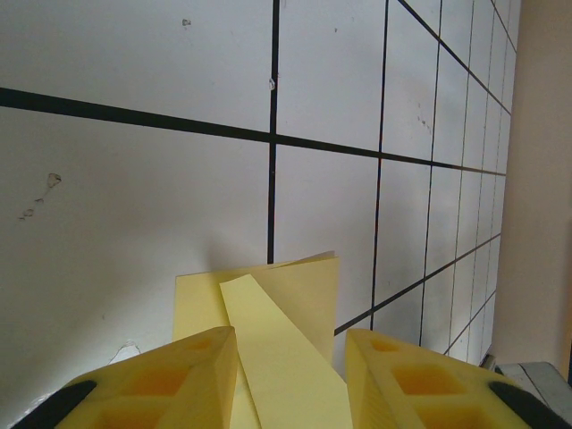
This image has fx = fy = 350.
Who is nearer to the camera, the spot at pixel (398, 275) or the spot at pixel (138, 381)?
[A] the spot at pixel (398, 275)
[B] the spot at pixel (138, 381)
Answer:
B
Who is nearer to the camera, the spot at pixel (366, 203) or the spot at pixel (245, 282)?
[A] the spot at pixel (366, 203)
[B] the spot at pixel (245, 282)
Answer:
B
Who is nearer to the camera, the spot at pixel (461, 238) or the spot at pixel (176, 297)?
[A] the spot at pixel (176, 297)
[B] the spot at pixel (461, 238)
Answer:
A
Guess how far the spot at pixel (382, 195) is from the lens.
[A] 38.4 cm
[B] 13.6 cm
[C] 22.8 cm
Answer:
C
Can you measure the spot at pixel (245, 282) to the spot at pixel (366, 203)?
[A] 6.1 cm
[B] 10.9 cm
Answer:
B
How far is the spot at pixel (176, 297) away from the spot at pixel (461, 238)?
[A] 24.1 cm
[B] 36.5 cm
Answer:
B
